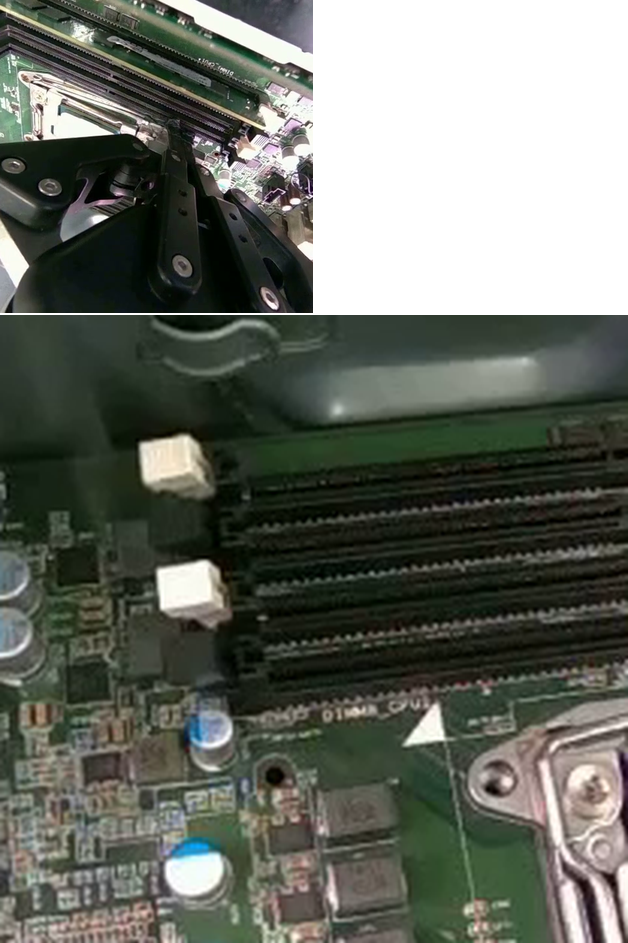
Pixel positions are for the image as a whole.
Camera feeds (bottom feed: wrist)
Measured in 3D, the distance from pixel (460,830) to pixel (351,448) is 64 mm.
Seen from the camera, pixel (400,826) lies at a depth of 173 mm.
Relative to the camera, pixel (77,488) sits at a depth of 195 mm.
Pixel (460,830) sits 173 mm from the camera.
